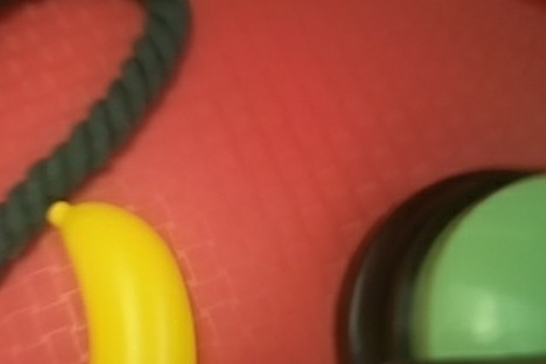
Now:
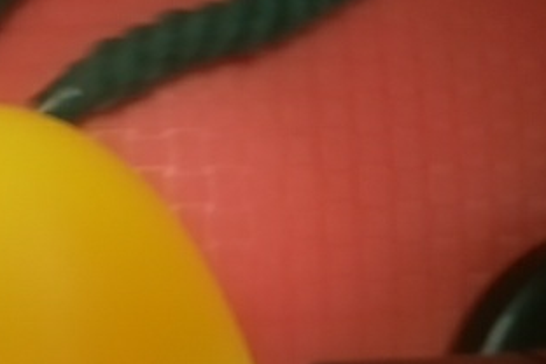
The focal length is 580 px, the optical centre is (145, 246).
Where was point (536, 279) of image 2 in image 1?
[371, 251]
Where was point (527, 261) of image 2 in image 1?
[368, 239]
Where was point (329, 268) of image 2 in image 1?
[212, 301]
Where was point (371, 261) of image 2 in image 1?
[244, 283]
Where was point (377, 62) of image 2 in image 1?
[194, 130]
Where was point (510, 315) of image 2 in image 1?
[358, 289]
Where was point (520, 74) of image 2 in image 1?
[313, 97]
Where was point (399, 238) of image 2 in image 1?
[261, 258]
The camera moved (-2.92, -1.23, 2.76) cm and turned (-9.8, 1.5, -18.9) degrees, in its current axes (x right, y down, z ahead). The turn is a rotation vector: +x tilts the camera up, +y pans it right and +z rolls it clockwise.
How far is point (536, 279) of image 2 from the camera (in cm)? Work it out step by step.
Match in image 1: (371, 251)
Lens distortion: too large to triangulate
Depth by eye ≈ 11.9 cm
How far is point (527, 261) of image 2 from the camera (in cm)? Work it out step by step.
Match in image 1: (368, 239)
Lens distortion: too large to triangulate
Depth by eye ≈ 12.7 cm
